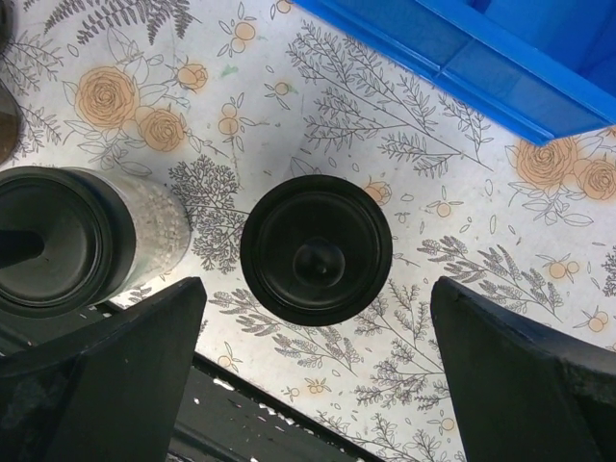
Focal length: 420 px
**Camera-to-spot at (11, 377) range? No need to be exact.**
About 63 mm.

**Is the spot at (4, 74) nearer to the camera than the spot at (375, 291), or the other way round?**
That's the spot at (375, 291).

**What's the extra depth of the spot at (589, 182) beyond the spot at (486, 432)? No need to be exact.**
It's 175 mm deeper.

